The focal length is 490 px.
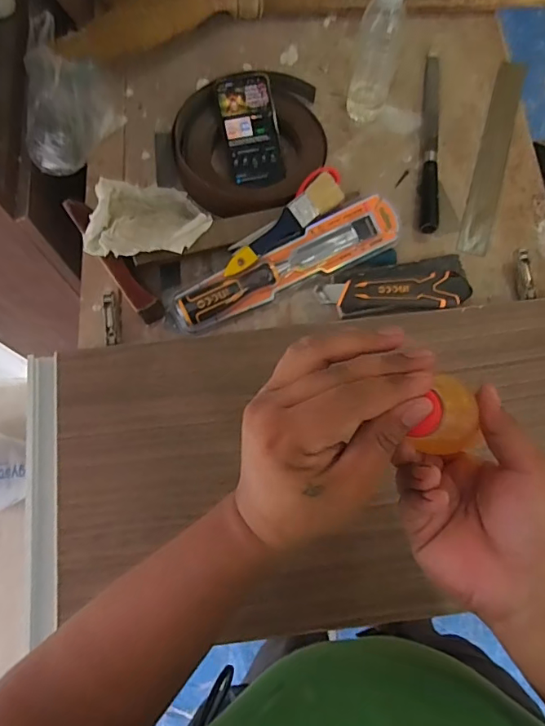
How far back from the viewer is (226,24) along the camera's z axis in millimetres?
768

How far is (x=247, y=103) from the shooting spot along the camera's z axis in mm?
689

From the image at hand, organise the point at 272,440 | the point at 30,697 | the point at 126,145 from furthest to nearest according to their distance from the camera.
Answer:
1. the point at 126,145
2. the point at 30,697
3. the point at 272,440

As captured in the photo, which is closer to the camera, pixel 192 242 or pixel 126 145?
pixel 192 242

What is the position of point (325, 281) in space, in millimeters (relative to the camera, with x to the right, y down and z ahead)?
(70, -109, 645)

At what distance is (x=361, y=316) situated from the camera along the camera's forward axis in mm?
618

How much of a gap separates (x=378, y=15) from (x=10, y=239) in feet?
1.92

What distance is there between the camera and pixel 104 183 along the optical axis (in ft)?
2.04

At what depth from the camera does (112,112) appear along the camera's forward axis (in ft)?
2.36

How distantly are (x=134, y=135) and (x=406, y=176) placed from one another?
40.4 centimetres

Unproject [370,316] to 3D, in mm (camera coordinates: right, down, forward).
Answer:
(124, -58, 616)

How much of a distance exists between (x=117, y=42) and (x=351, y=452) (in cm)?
72.8

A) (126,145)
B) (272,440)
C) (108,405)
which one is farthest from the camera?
(126,145)

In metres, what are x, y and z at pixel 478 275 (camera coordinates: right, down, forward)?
(0.281, -0.120, 0.665)

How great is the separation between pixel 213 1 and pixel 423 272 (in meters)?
0.54

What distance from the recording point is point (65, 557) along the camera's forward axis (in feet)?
1.76

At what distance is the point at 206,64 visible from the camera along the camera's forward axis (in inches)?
29.93

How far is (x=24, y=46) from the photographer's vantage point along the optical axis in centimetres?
72.5

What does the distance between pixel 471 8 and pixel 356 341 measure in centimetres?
80.3

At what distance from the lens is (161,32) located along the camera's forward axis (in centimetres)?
71.7

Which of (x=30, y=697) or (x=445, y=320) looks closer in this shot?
(x=30, y=697)

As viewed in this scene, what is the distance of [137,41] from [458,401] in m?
0.71

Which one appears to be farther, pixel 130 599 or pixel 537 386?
pixel 537 386
